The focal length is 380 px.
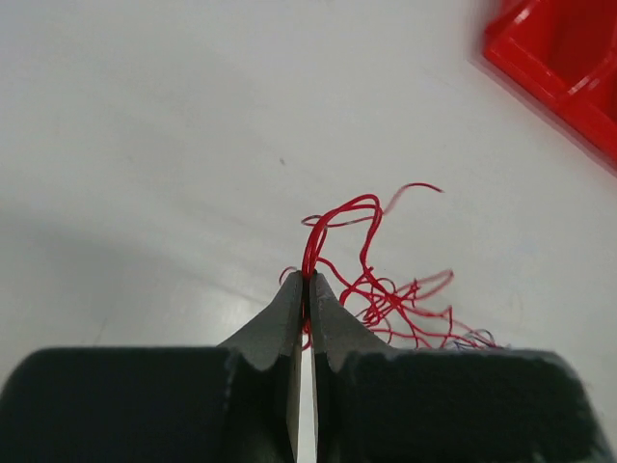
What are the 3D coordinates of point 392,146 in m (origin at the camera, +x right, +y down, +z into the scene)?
(0.085, -0.095, 0.393)

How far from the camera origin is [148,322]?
0.299 m

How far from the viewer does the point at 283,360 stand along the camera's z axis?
0.220 feet

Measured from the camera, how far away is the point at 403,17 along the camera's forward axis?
1.370ft

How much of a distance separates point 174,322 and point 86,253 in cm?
8.7

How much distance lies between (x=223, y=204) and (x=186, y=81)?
114 mm

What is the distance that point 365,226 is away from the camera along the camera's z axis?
0.372 metres

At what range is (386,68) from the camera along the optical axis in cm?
40.2

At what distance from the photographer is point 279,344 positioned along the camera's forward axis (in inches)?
3.11

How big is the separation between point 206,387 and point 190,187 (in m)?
0.311

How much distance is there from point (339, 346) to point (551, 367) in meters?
0.049

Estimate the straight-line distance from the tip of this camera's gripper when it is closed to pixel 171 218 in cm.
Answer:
20.3

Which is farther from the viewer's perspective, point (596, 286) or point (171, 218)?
point (596, 286)

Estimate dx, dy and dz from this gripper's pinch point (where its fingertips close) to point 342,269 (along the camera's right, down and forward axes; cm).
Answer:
(3.2, 1.3, 20.9)

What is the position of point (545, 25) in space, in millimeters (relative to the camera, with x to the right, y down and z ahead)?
(297, -268, 474)

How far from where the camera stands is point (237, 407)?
0.037m

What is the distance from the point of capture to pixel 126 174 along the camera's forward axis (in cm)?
30.7

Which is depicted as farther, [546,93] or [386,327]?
[546,93]

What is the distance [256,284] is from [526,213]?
1.081ft

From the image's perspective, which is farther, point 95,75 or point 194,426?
point 95,75

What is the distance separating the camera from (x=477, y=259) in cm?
41.2

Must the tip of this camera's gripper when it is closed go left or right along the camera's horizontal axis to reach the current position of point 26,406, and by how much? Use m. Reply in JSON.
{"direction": "left", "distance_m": 0.021}

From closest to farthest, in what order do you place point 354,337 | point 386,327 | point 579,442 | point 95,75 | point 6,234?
1. point 579,442
2. point 354,337
3. point 6,234
4. point 95,75
5. point 386,327

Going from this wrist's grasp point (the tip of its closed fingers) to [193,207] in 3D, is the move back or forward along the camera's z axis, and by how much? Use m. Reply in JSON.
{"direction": "forward", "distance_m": 0.172}

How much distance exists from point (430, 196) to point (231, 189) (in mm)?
208

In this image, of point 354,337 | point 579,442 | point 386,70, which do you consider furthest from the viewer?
point 386,70

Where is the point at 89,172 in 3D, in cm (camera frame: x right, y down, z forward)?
(-17.6, -5.2, 29.8)
